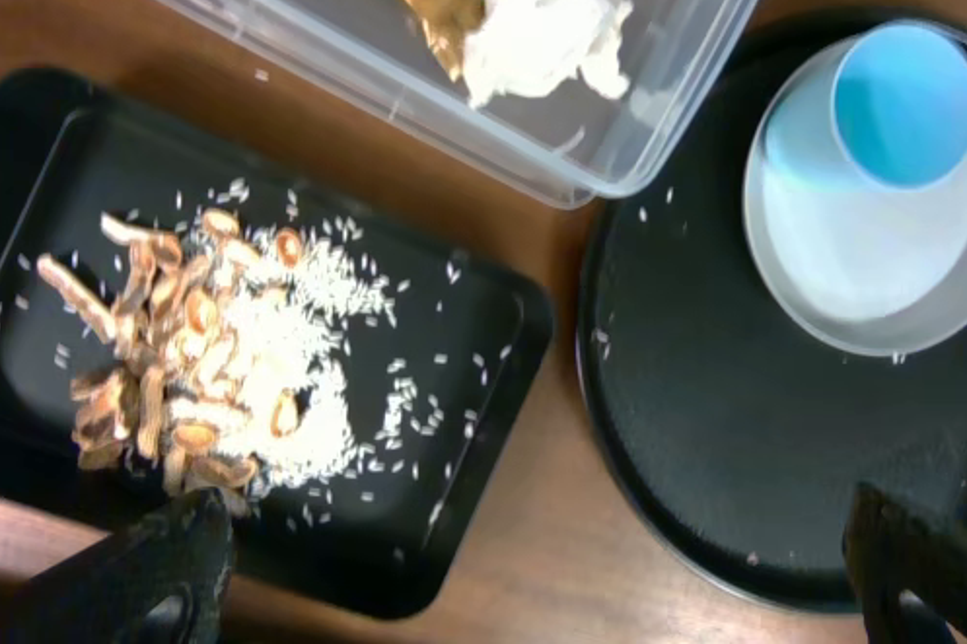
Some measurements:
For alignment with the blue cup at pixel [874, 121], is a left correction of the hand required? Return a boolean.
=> false
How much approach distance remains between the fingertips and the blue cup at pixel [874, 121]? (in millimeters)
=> Along the gripper's pointing direction, the blue cup at pixel [874, 121] lies ahead of the fingertips by 254 mm.
